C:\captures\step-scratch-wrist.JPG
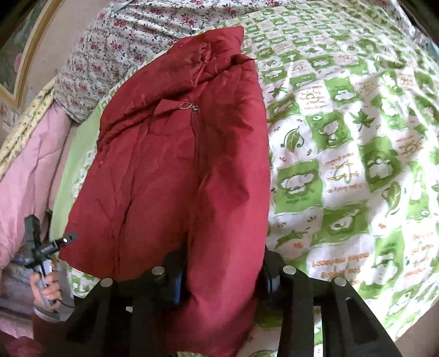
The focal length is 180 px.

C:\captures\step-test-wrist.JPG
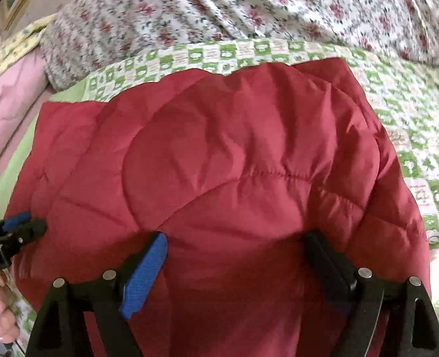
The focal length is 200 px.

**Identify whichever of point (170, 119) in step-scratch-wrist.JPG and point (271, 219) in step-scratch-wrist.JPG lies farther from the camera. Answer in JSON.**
{"estimate": "point (170, 119) in step-scratch-wrist.JPG"}

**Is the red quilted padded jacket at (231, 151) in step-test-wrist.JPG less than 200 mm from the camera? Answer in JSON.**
{"estimate": true}

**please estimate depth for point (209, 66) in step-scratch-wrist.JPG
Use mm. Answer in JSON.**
{"estimate_mm": 269}

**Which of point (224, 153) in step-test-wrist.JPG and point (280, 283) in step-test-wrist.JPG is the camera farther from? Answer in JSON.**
{"estimate": "point (224, 153) in step-test-wrist.JPG"}

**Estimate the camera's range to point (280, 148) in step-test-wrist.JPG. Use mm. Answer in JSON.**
{"estimate_mm": 117}

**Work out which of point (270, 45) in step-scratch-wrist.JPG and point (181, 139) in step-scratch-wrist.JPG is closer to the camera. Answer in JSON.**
{"estimate": "point (181, 139) in step-scratch-wrist.JPG"}

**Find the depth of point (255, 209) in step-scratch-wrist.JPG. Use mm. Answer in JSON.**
{"estimate_mm": 90}

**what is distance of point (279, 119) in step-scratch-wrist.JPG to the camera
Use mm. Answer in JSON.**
{"estimate_mm": 168}

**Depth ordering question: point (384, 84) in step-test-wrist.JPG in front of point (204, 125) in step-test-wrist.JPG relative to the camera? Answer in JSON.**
{"estimate": false}

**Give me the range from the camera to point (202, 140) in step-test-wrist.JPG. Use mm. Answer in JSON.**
{"estimate_mm": 131}

